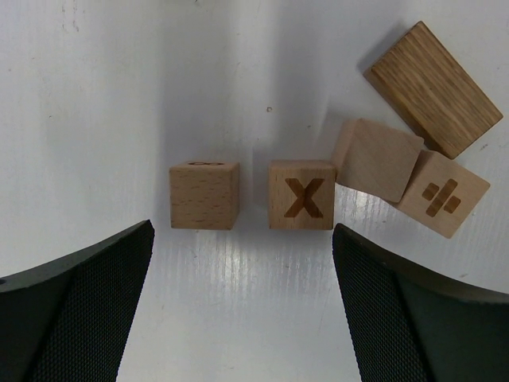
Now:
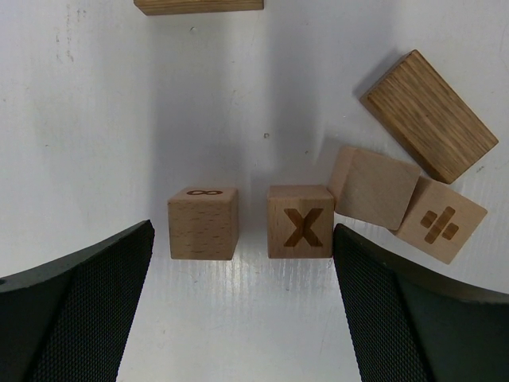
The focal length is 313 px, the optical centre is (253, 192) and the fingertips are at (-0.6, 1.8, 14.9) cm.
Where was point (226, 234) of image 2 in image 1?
[226, 203]
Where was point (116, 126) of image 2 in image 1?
[120, 99]
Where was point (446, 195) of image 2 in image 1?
[449, 167]
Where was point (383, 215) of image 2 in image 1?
[385, 186]
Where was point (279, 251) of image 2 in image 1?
[279, 222]
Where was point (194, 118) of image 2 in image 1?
[198, 92]
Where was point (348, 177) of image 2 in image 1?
[350, 147]
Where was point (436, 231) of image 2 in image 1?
[437, 204]
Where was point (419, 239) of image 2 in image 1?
[420, 212]
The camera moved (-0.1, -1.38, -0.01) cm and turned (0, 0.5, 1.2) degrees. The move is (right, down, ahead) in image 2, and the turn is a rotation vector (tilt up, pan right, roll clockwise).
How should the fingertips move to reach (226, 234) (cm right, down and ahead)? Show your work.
In image 1: (226, 203)
Lens distortion: small
With the camera's turn undone = (226, 203) rotated by (0, -0.5, -1.2) degrees = (223, 204)
Shift in y = 204 - 234 = -30 px
Pixels from centre = 204 - 192 = 12 px
Depth = (focal length * move down - pixels from centre * move ahead) / shift = (313 * (-1.38) - 12 * (-0.01)) / (-30) = (-431.94 - (-0.12)) / (-30) = -431.82 / (-30) = 14.4 cm
Right of the camera = (x - centre x) * depth / focal length = (226 - 253) * 14.4 / 313 = -1.2 cm
Down from the camera = (y - centre y) * depth / focal length = (234 - 192) * 14.4 / 313 = 1.9 cm
Offset = (right, down, depth) - fingertips = (-1.2, 1.9, 14.4) - (-0.6, 1.8, 14.9) = (-0.6, 0.1, -0.5) cm
Between the fingers? yes
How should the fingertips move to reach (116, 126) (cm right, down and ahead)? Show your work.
In image 1: (120, 99)
Lens distortion: small
With the camera's turn undone = (120, 99) rotated by (0, -0.5, -1.2) degrees = (115, 101)
Shift in y = 101 - 126 = -25 px
Pixels from centre = 101 - 192 = -91 px
Depth = (focal length * move down - pixels from centre * move ahead) / shift = (313 * (-1.38) - (-91) * (-0.01)) / (-25) = (-431.94 - 0.91) / (-25) = -432.85 / (-25) = 17.3 cm
Right of the camera = (x - centre x) * depth / focal length = (116 - 253) * 17.3 / 313 = -7.6 cm
Down from the camera = (y - centre y) * depth / focal length = (126 - 192) * 17.3 / 313 = -3.6 cm
Offset = (right, down, depth) - fingertips = (-7.6, -3.6, 17.3) - (-0.6, 1.8, 14.9) = (-7.0, -5.4, 2.4) cm
Between the fingers? no
